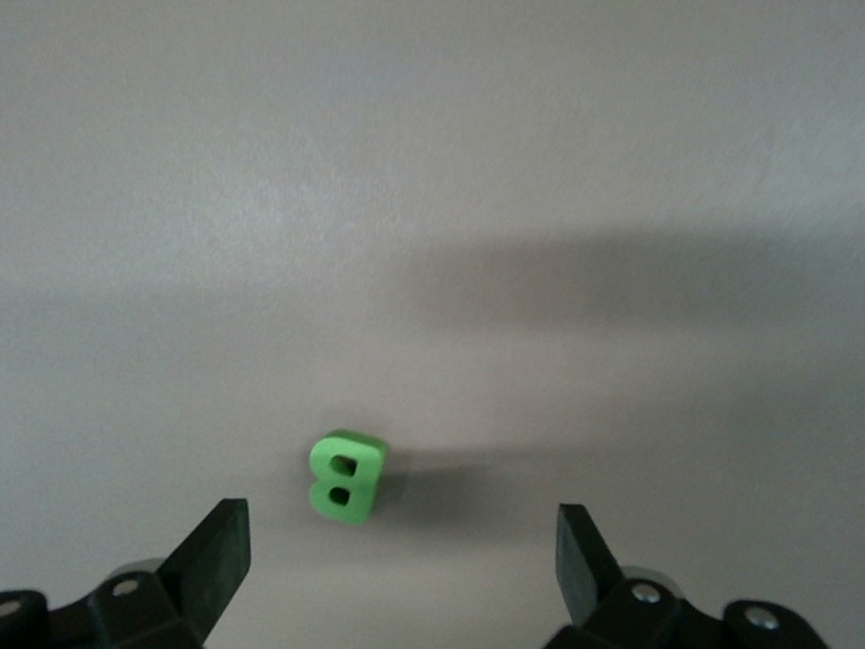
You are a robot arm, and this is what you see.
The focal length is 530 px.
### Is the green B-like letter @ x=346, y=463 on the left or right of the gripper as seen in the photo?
Left

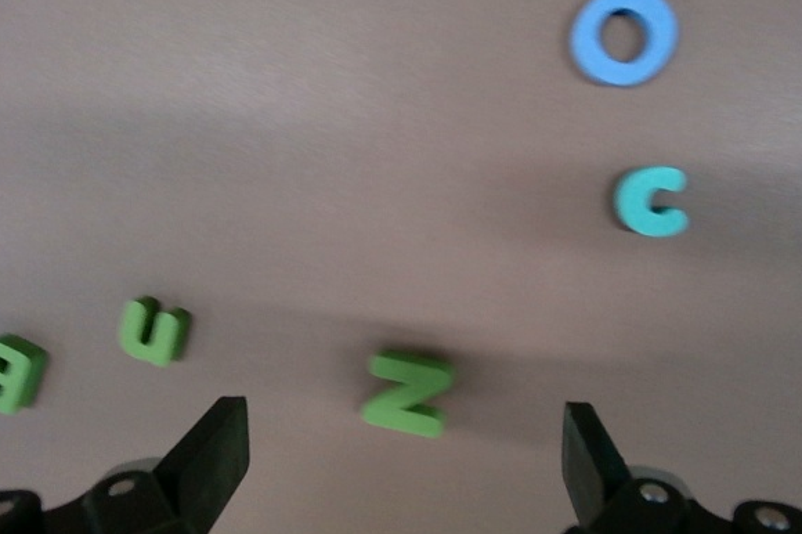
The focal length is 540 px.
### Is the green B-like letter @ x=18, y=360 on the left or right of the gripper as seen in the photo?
Left

